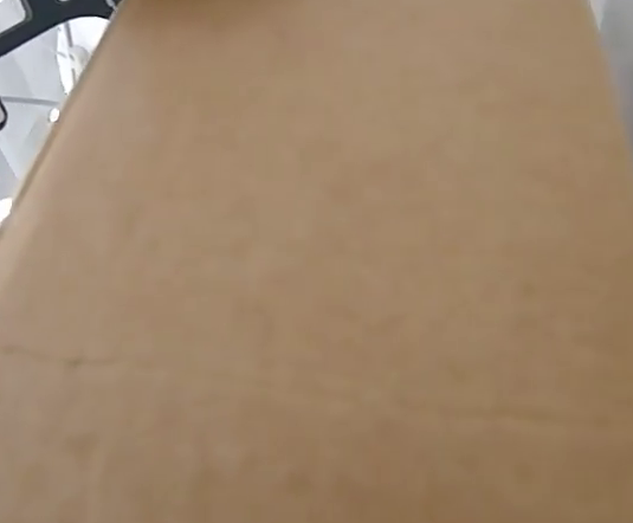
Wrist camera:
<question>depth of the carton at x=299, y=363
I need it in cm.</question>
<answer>5.8</answer>
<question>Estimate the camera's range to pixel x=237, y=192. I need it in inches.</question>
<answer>2.8</answer>
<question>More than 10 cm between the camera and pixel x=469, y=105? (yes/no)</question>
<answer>no</answer>
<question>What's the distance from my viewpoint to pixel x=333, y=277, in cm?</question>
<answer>6.3</answer>
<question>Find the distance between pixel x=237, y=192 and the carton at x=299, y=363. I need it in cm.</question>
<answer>2.4</answer>
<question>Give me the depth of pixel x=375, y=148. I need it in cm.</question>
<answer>7.2</answer>
